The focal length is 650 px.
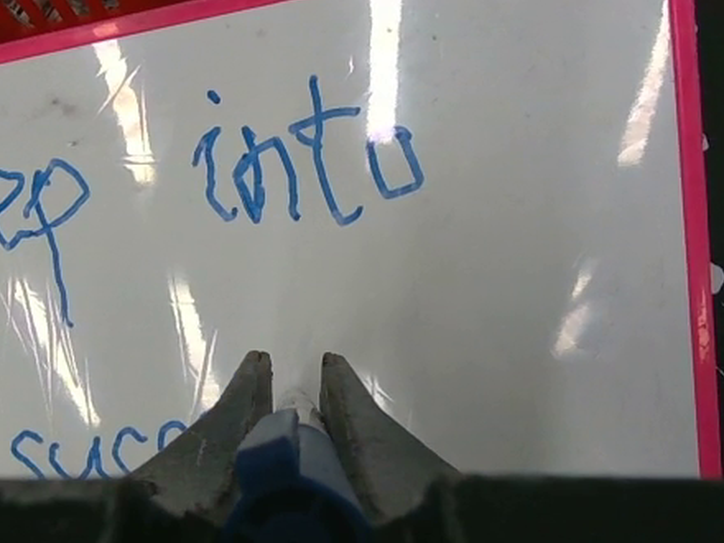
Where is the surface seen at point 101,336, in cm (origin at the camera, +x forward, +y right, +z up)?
(21.2, -8.9, -2.2)

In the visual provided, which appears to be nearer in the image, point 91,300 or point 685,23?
point 685,23

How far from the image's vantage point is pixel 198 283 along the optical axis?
20.6cm

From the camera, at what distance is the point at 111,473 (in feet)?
0.722

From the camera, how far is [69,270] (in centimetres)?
20.9

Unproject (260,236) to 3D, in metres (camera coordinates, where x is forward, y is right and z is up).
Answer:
(0.202, -0.032, 0.011)

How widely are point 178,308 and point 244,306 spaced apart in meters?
0.022

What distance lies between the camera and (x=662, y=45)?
18.6 cm

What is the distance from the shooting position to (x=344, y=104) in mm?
194

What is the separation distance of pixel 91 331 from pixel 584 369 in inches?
6.31

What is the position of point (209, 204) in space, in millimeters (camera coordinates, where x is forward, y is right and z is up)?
(202, -48, 21)

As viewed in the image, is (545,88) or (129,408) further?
(129,408)

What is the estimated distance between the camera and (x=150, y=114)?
0.199 m

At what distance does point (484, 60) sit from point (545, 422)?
111mm

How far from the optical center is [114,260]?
207 millimetres

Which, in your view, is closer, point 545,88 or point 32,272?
point 545,88

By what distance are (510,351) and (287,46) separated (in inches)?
4.49

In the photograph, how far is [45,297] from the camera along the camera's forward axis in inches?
8.33

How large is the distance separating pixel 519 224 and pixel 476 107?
3.6 cm

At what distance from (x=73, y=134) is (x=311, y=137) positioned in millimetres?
78

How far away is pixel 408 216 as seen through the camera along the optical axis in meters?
0.198
